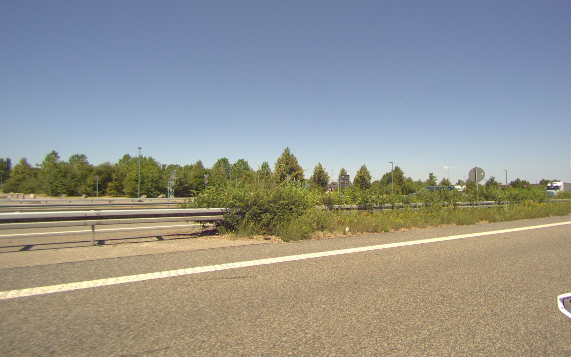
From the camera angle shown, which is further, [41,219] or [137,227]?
[137,227]

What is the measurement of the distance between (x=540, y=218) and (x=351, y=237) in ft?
35.7

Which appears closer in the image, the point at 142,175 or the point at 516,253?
the point at 516,253

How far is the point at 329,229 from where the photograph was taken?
8387 mm

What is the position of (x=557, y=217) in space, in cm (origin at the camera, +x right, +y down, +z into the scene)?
(1200, 159, 1301)

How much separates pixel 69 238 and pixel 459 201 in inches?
582

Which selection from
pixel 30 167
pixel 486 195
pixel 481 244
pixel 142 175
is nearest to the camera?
pixel 481 244

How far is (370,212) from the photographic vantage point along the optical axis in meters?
9.92

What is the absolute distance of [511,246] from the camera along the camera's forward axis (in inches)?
278

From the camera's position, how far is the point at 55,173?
138 ft

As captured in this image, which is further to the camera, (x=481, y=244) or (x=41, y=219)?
(x=481, y=244)

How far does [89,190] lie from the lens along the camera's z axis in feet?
133

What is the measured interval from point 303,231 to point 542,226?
29.7ft

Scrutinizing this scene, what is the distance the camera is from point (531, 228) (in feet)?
32.7

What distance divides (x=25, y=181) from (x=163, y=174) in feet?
85.2

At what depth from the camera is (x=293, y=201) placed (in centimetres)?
857

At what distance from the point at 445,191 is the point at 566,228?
4.14 metres

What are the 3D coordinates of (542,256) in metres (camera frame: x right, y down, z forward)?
(5.32, 1.52, 6.12)

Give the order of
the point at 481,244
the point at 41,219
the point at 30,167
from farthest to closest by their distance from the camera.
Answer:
the point at 30,167
the point at 481,244
the point at 41,219

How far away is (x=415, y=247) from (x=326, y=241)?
2.00 metres

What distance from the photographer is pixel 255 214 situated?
815cm

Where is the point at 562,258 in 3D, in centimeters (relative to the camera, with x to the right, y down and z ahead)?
(561, 154, 598)

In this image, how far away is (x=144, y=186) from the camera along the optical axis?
40850 mm
